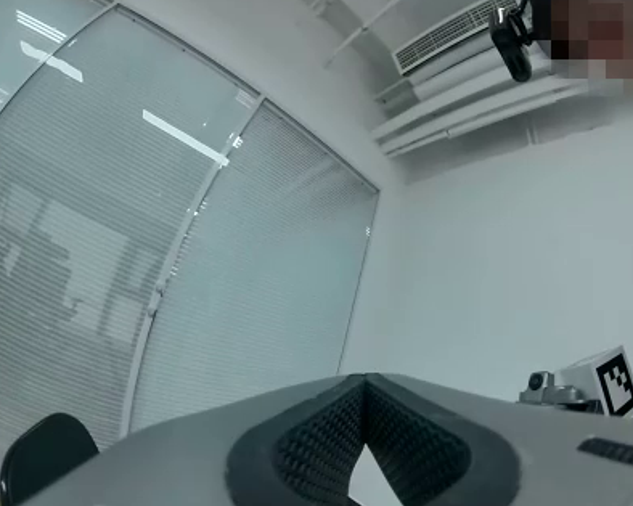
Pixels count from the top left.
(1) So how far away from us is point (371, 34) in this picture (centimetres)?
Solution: 171
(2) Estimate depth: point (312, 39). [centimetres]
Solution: 167
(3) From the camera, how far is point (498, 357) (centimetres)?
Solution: 100
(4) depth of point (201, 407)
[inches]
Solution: 41
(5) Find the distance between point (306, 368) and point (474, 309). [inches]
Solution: 43
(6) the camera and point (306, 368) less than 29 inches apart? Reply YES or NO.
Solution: NO.
